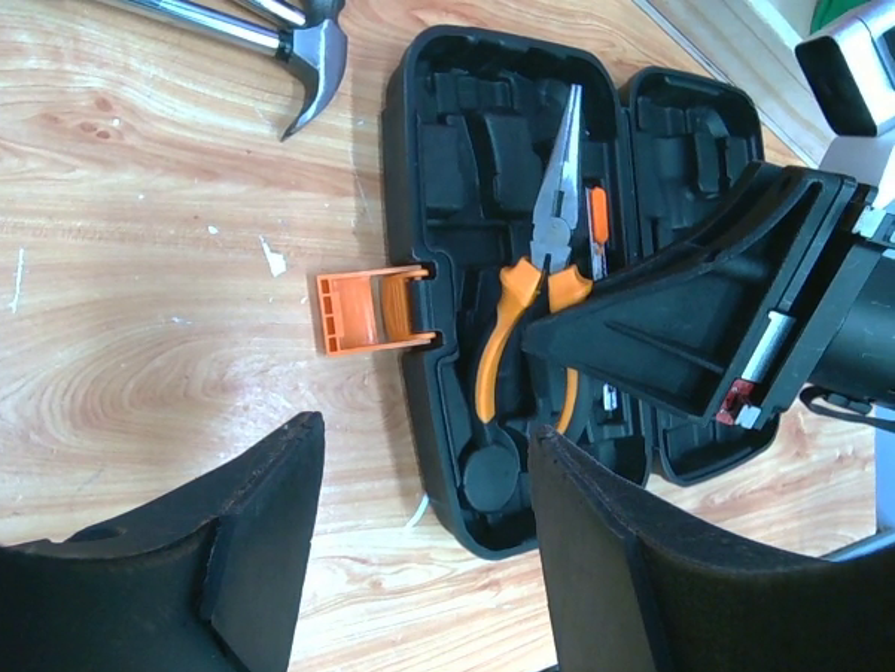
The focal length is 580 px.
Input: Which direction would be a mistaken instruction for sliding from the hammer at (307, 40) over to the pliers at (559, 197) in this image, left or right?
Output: Left
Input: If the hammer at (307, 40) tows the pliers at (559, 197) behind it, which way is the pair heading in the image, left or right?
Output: Left
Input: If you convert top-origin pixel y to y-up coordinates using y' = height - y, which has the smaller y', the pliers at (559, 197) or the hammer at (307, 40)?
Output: The pliers
